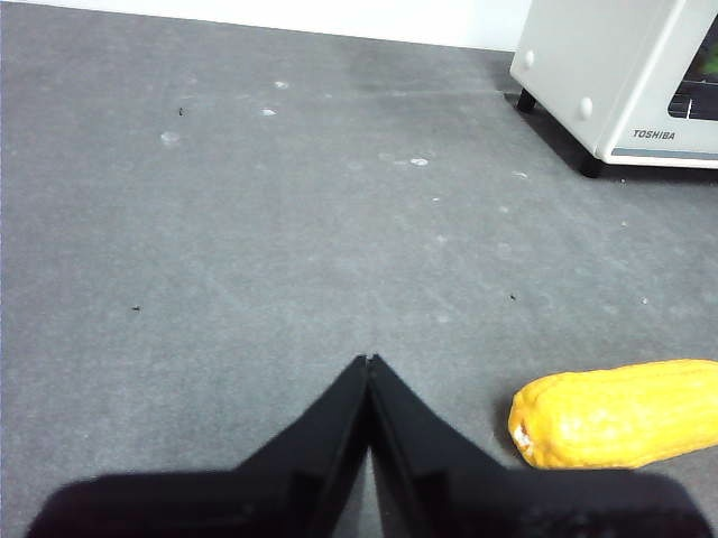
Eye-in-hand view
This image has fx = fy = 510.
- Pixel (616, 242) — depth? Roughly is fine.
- 0.39 m
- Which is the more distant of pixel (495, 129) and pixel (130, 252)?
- Pixel (495, 129)
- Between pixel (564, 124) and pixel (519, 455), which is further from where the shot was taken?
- Pixel (564, 124)
